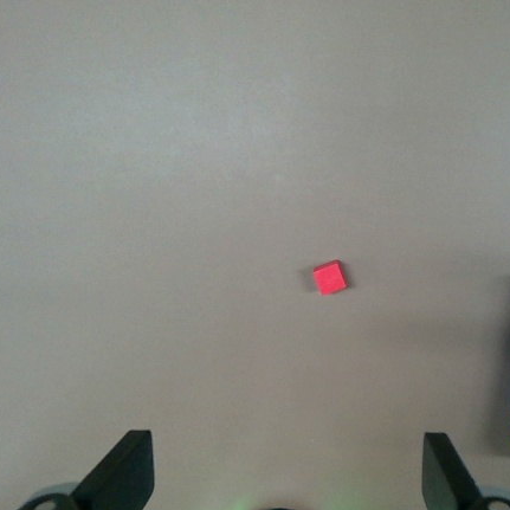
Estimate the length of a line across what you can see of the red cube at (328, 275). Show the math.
Actual size ≈ 3.9 cm
Edge pixels: (324, 264), (335, 291)
Size in the image = √((335 − 324)² + (291 − 264)²) = 29 px
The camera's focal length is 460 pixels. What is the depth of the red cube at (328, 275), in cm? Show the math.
Distance = focal length × actual size / size in the image = 460 × 3.9 / 29 = 61.9 cm
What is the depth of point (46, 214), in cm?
65.6
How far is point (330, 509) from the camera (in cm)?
73.0
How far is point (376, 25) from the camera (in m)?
0.567
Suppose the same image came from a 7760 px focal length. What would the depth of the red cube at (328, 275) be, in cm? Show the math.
Distance = focal length × actual size / size in the image = 7760 × 3.9 / 29 = 1043.6 cm
